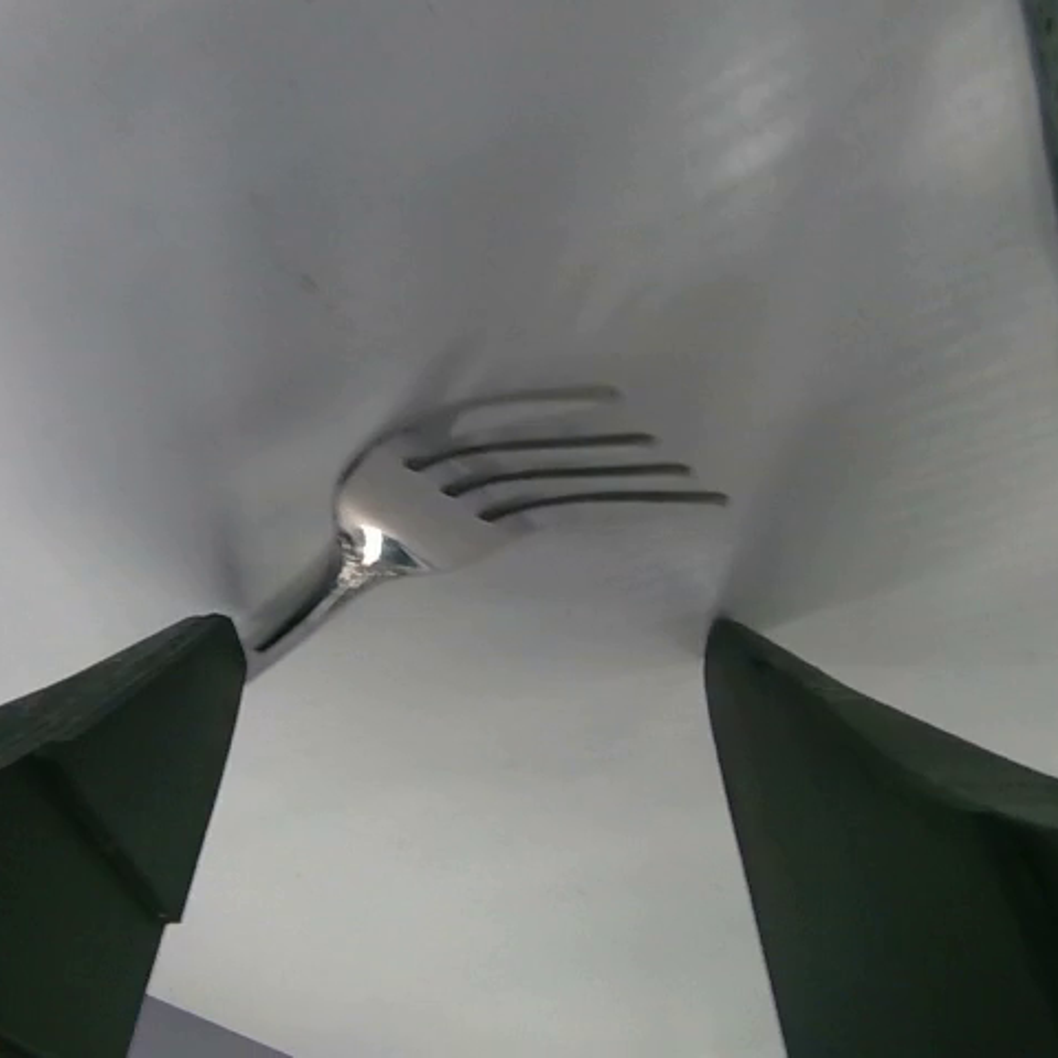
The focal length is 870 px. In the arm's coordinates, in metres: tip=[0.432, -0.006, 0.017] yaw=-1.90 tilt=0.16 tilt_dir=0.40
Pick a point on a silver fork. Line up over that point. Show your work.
Silver fork: at (411, 519)
Spot straight below the gripper: (472, 619)
Gap right in the image ~ -0.009 m
Gap up in the image ~ 0.024 m
Image right, in the arm's axes = (cos(yaw), sin(yaw)) = (cos(-1.90), sin(-1.90)) = (-0.323, -0.946)
Image up, in the arm's axes = (-sin(yaw), cos(yaw)) = (0.946, -0.323)
Move = gap right * image right + gap up * image up = -0.009 * (-0.323, -0.946) + 0.024 * (0.946, -0.323) = (0.026, 0.001) m
Goal = tip + move = (0.432, -0.006) + (0.026, 0.001) = (0.458, -0.005) m
Distance to move = sqrt(0.026**2 + 0.001**2) = 0.026 m
Lined up to begin with (within 0.02 m)? 0.026 >= 0.02, so no
